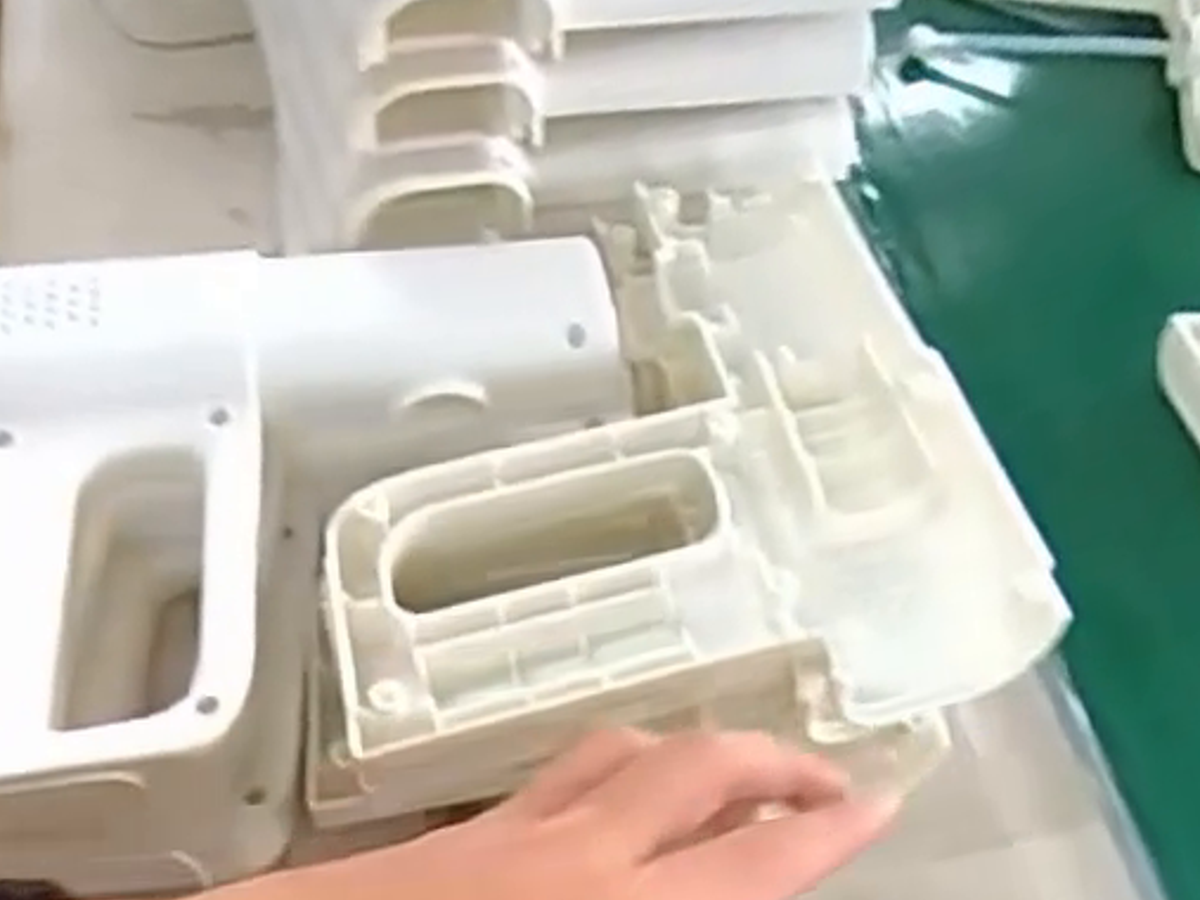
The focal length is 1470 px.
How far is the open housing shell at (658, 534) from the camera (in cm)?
42.6
